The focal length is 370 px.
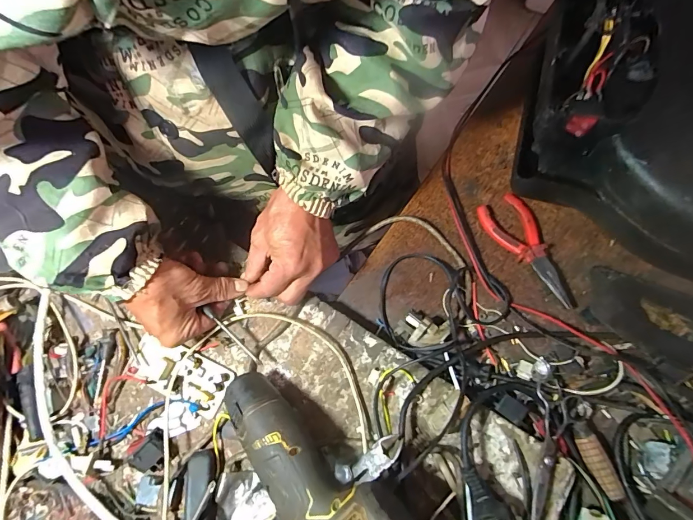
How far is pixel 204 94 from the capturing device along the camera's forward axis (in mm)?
329

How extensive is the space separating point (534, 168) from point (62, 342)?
559 millimetres

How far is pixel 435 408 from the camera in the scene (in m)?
0.36

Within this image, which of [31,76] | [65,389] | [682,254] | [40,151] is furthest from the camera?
[65,389]

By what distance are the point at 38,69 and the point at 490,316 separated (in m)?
0.46

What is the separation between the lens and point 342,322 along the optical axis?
0.40 metres

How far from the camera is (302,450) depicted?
30.7cm

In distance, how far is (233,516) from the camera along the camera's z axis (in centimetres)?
33.9

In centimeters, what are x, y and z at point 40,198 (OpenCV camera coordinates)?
(-23.0, -4.6, 27.7)

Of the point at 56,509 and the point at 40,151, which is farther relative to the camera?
the point at 56,509

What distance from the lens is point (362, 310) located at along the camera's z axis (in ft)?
1.41

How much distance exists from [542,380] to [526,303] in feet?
0.27

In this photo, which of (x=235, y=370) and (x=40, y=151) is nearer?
(x=40, y=151)

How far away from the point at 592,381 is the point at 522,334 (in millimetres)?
81

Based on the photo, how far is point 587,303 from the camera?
0.39 meters

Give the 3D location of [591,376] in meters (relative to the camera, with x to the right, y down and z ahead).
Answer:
(0.251, 0.119, 0.377)

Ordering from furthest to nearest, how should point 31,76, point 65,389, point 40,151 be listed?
point 65,389 > point 40,151 > point 31,76

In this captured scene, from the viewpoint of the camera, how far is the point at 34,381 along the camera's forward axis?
36.8 cm

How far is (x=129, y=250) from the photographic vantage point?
0.30 meters

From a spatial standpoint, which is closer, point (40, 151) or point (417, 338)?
point (40, 151)

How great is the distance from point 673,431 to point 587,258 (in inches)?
7.09

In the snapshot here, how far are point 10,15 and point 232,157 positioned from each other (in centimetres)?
21.8

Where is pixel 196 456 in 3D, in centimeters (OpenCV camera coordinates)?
(-14.1, 18.5, 34.6)
